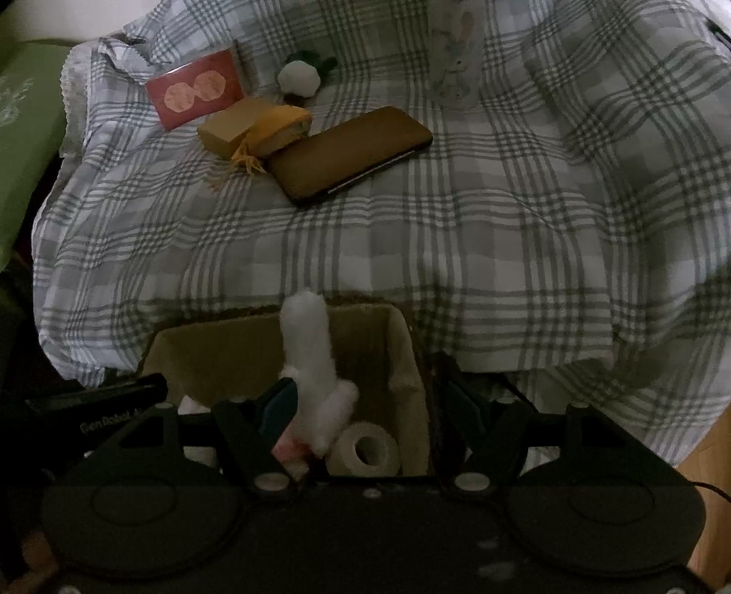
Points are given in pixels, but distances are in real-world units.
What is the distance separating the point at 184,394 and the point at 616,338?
0.37 metres

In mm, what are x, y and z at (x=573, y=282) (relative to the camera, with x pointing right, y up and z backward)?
(149, 15, -225)

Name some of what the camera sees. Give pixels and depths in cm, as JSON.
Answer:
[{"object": "brown flat case", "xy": [351, 148], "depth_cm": 30.0}, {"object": "red card", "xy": [196, 89], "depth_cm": 37.6}, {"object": "yellow pouch", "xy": [278, 125], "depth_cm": 28.6}, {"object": "white plush toy", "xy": [311, 360], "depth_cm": 21.6}, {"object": "plaid sheet", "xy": [457, 238], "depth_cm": 25.1}, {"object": "pale roll", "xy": [366, 449], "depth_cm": 22.7}]

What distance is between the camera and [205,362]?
273mm

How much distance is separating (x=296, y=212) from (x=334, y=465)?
0.21 meters

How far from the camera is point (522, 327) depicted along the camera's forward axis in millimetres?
233

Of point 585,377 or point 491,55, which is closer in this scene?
point 585,377

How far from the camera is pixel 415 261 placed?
0.24 meters

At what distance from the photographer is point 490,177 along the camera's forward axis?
28.7 centimetres

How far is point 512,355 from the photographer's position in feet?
0.79

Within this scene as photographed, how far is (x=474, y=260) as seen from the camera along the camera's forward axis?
24.4 centimetres

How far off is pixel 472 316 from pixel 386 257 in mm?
76

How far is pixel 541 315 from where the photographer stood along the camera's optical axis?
0.756 ft

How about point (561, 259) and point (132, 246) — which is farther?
point (132, 246)

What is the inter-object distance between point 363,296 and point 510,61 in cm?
37.2

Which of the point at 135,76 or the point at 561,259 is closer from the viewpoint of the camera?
the point at 561,259

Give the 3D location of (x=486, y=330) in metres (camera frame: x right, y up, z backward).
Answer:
(0.081, -0.020, -0.237)

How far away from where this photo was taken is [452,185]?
28.5cm
